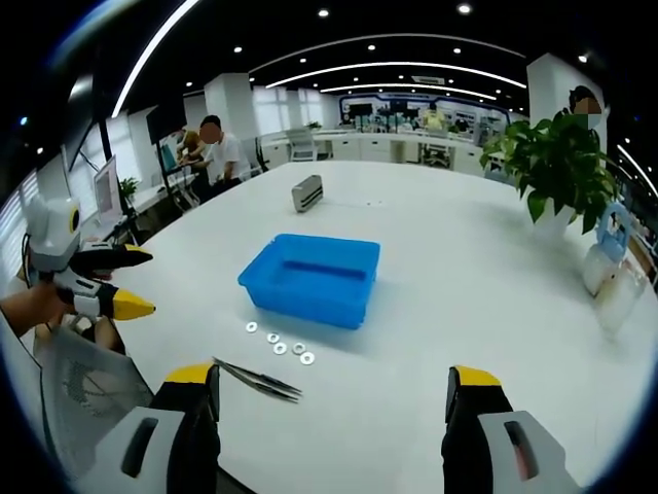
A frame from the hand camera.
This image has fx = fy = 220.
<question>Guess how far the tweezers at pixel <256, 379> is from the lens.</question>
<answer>20.5 centimeters.</answer>
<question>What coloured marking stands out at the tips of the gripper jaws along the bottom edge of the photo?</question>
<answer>The tips of the jaws are marked in yellow, against black and grey parts.</answer>
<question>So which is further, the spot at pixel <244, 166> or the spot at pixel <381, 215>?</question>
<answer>The spot at pixel <244, 166>.</answer>
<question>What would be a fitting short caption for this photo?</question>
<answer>Blue tray, washers and tweezers on a white table</answer>
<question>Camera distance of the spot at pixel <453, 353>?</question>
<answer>20.4 centimeters.</answer>
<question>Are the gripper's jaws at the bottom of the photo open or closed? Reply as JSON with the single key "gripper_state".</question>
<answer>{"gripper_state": "open"}</answer>
